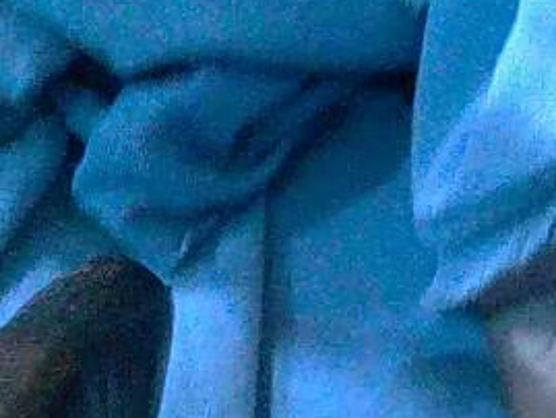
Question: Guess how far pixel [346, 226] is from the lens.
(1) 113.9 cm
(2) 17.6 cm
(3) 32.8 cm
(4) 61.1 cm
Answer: 2

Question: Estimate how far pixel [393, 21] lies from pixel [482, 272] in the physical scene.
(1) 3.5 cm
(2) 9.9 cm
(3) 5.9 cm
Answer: 3

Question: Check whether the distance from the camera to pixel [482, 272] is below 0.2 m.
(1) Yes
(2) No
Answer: 1

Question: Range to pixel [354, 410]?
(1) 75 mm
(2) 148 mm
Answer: 2

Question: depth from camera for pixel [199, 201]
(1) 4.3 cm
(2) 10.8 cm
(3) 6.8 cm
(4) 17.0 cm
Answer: 4

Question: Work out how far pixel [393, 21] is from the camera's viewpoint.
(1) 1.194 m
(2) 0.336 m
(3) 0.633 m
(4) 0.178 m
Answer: 4

